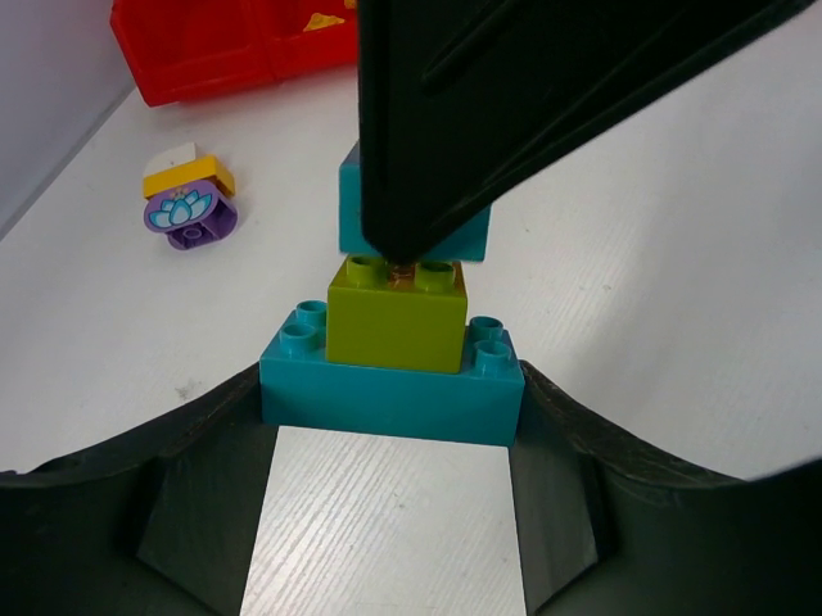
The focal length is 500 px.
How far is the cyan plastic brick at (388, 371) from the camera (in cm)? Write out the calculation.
True size ≈ 6.2 cm
Opposite edges: (261, 360), (523, 384)
Size in the image = √((523 − 261)² + (384 − 360)²) = 263 px
Depth = focal length × true size / size in the image = 500 × 6.2 / 263 = 11.8 cm
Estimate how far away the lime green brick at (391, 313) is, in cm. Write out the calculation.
True size ≈ 3.1 cm
Opposite edges: (328, 310), (465, 318)
Size in the image = √((465 − 328)² + (318 − 310)²) = 137 px
Depth = focal length × true size / size in the image = 500 × 3.1 / 137 = 11.3 cm
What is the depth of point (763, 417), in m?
0.289
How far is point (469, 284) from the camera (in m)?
0.351
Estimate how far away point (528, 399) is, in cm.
11.4
